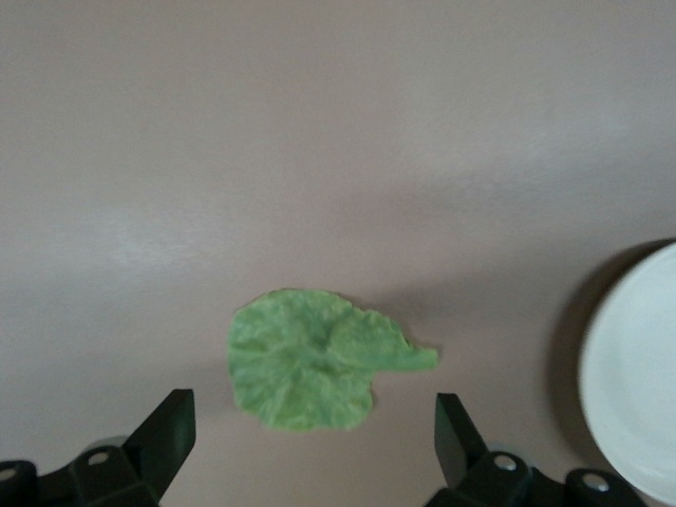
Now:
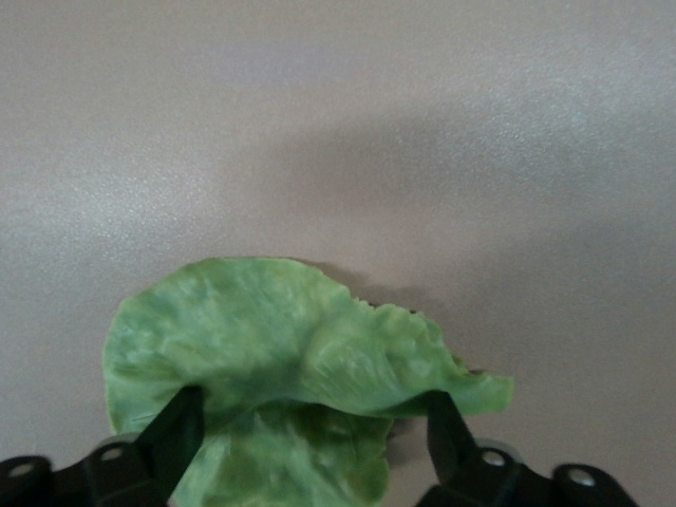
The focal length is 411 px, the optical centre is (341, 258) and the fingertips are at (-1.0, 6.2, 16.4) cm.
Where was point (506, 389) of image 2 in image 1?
[433, 357]
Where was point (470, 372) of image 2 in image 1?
[414, 347]
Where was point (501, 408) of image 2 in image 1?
[428, 368]
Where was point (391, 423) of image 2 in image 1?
[373, 371]
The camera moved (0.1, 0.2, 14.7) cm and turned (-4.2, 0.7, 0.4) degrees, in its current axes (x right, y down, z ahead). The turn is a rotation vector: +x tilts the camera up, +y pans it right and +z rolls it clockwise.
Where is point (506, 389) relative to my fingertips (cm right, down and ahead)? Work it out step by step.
In image 1: (433, 357)
Lens distortion: small
With the camera's turn undone = (433, 357) rotated by (4.2, -0.7, -0.4) degrees = (427, 325)
Parallax in x = 427 - 506 = -79 px
Pixels from centre = 427 - 341 = 86 px
Depth = (focal length * move right - pixels from centre * move ahead) / parallax = (411 * 0.1 - 86 * 14.7) / (-79) = (41.1 - 1264.2) / (-79) = -1223.1 / (-79) = 15.5 cm
Right of the camera = (x - centre x) * depth / focal length = (506 - 341) * 15.5 / 411 = 6.2 cm
Down from the camera = (y - centre y) * depth / focal length = (389 - 258) * 15.5 / 411 = 4.9 cm
Offset = (right, down, depth) - fingertips = (6.2, 4.9, 15.5) - (-1.0, 6.2, 16.4) = (7.2, -1.3, -0.9) cm
Is that point where the fingertips would close? no
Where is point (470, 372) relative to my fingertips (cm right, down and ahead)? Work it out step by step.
In image 1: (414, 347)
Lens distortion: small
With the camera's turn undone = (414, 347) rotated by (4.2, -0.7, -0.4) degrees = (408, 315)
Parallax in x = 408 - 470 = -62 px
Pixels from centre = 408 - 341 = 67 px
Depth = (focal length * move right - pixels from centre * move ahead) / parallax = (411 * 0.1 - 67 * 14.7) / (-62) = (41.1 - 984.9) / (-62) = -943.8 / (-62) = 15.2 cm
Right of the camera = (x - centre x) * depth / focal length = (470 - 341) * 15.2 / 411 = 4.8 cm
Down from the camera = (y - centre y) * depth / focal length = (372 - 258) * 15.2 / 411 = 4.2 cm
Offset = (right, down, depth) - fingertips = (4.8, 4.2, 15.2) - (-1.0, 6.2, 16.4) = (5.8, -2.0, -1.2) cm
Is that point where the fingertips would close? no
